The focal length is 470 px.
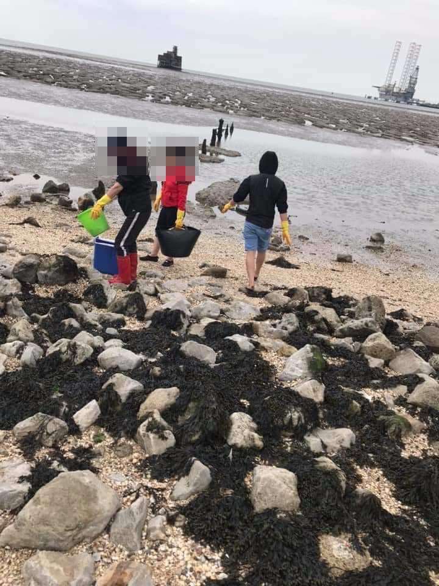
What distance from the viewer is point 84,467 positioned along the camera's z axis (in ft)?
9.37

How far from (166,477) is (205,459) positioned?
269 mm

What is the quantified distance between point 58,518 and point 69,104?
29.2m

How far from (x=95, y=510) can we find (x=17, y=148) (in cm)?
1443

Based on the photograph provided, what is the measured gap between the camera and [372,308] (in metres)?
5.62

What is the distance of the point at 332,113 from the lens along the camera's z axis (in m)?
55.6

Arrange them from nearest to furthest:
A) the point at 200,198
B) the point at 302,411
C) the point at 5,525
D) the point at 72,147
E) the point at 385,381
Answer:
the point at 5,525 → the point at 302,411 → the point at 385,381 → the point at 200,198 → the point at 72,147

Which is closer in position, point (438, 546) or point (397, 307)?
point (438, 546)

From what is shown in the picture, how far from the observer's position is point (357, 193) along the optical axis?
16156 mm

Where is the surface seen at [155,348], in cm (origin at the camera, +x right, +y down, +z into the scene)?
(-58, 51, 423)

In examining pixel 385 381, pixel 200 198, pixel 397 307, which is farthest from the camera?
pixel 200 198

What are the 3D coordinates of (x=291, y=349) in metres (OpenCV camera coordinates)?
(0.70, 0.55, 4.53)

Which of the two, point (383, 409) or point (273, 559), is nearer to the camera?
point (273, 559)

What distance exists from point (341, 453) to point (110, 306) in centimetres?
286

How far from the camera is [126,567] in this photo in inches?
86.6

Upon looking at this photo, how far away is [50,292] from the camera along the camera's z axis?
5.21m

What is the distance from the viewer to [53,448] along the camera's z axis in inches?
117

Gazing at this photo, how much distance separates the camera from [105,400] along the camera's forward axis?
11.0ft

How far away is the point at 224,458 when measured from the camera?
3027mm

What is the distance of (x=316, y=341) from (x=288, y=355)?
1.73 ft

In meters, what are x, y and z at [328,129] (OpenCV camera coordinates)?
(9.07, -13.59, 38.91)

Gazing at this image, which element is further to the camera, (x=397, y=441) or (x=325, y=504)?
(x=397, y=441)

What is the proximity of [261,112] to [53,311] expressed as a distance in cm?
4206
